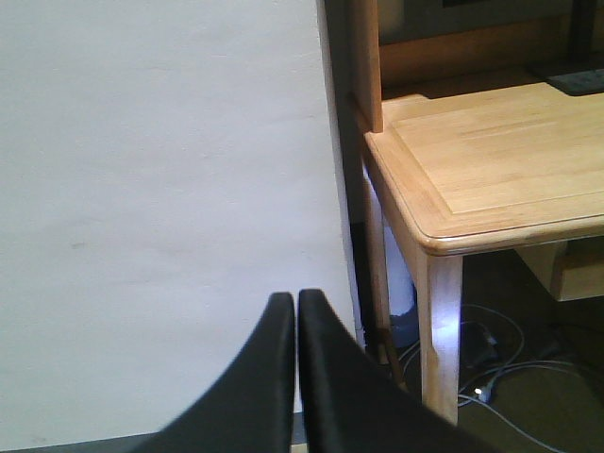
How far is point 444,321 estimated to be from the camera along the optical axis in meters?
0.55

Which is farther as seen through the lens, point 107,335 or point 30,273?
point 107,335

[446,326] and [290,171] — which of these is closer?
[446,326]

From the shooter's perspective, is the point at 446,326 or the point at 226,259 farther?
the point at 226,259

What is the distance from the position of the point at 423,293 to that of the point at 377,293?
2.059ft

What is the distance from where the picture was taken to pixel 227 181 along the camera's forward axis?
0.75 m

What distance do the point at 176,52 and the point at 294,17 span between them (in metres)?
0.17

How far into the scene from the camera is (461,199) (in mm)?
525

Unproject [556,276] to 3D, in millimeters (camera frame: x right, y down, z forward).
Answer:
(292, 78, 524)

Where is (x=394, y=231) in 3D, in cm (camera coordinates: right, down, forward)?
(13.4, 3.3, 61.3)

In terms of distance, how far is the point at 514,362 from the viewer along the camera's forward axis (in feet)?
4.11

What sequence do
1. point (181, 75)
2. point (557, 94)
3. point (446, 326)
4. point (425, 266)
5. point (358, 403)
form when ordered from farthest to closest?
point (557, 94), point (181, 75), point (446, 326), point (425, 266), point (358, 403)

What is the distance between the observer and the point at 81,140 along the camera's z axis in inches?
27.79

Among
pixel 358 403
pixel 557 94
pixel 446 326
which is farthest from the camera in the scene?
pixel 557 94

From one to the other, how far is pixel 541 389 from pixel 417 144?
34.09 inches

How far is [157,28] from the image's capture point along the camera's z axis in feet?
2.08

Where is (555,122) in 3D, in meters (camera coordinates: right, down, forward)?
(0.365, -0.117, 0.657)

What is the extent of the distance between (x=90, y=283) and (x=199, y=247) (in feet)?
0.69

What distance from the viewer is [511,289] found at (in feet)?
4.84

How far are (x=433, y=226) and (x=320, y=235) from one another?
1.117 ft

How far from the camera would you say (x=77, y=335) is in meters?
0.90

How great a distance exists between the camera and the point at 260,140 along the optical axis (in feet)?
2.36

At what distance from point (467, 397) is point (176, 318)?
0.74 m
